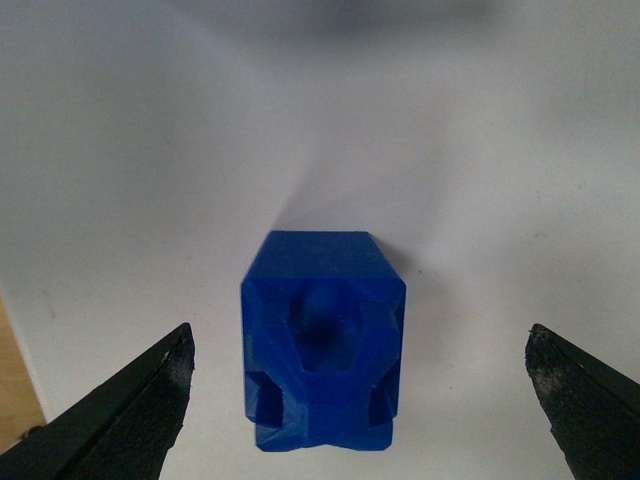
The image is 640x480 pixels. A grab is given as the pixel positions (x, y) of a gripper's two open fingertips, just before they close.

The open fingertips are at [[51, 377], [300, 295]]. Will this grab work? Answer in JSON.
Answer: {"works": false, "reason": "finger_hits_object"}

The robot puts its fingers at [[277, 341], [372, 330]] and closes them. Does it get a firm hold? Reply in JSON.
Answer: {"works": false, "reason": "too_narrow"}

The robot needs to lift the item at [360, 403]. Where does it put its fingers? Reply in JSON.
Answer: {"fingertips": [[209, 338], [437, 327]]}

